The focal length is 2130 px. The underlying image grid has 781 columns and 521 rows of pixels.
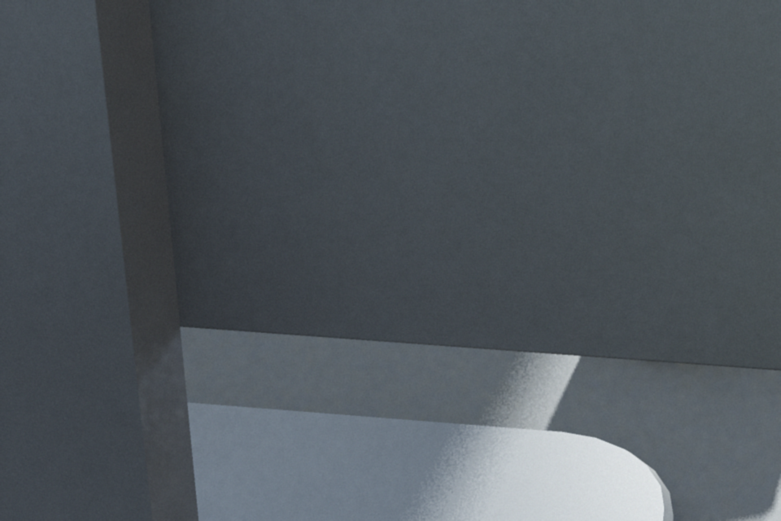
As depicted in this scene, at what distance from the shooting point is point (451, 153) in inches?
13.21

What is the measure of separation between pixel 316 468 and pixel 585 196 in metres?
0.143

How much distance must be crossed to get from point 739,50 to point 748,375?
19.6cm

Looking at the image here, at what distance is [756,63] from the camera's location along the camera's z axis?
319 millimetres

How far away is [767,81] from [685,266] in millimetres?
35

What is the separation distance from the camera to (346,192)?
0.343 metres

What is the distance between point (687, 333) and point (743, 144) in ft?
0.118

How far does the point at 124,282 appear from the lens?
0.327 m

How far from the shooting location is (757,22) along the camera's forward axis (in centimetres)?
31.5

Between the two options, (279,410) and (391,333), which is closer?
(391,333)

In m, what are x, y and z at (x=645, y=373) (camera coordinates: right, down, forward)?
(0.060, 0.027, 0.504)

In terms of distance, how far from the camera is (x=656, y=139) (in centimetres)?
32.8

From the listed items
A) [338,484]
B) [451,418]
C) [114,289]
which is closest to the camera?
[114,289]

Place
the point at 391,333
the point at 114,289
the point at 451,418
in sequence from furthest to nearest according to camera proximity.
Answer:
1. the point at 451,418
2. the point at 391,333
3. the point at 114,289

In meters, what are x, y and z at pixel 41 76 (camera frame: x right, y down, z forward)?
(-0.051, -0.027, 0.310)

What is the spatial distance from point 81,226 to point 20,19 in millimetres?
35

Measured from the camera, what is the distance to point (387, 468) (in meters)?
0.459

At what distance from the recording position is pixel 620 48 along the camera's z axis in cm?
32.1

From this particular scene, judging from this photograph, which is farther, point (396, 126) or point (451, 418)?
point (451, 418)

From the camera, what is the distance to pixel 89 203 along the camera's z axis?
32.0 centimetres

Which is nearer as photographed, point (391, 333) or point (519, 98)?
point (519, 98)

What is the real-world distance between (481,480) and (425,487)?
12mm

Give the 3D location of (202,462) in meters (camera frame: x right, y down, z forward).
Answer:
(-0.041, 0.044, 0.463)
